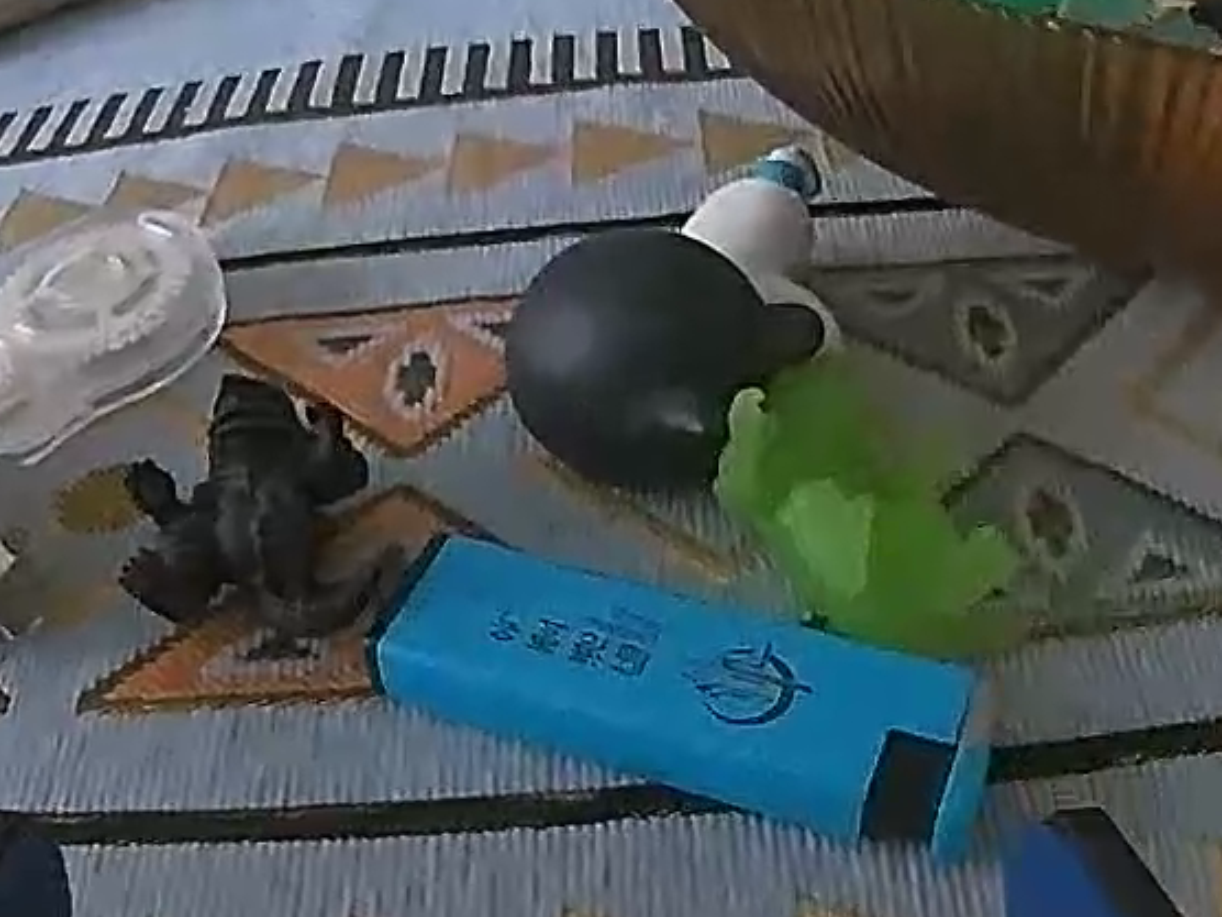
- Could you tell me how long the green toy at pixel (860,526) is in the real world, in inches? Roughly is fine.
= 2
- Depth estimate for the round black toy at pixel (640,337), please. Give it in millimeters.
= 185
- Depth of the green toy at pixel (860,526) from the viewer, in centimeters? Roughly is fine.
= 17
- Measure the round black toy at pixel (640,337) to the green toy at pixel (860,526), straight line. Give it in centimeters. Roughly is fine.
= 4
